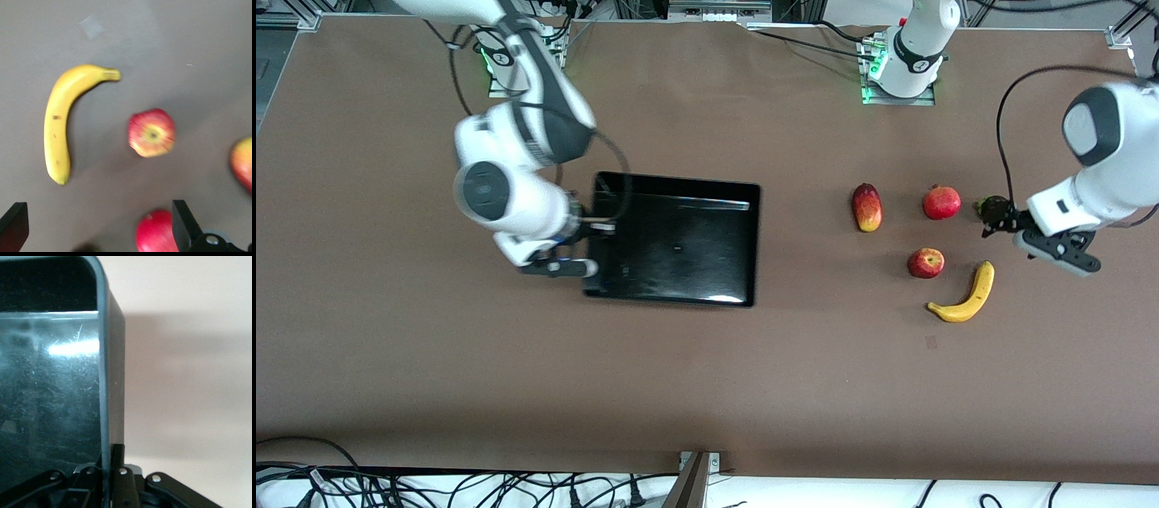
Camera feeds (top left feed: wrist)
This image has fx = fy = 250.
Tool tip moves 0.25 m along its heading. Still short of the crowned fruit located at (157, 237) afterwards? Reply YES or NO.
NO
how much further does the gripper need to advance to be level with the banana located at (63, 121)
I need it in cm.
18.4
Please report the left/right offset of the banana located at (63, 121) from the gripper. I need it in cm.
left by 6.6
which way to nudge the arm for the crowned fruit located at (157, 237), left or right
right
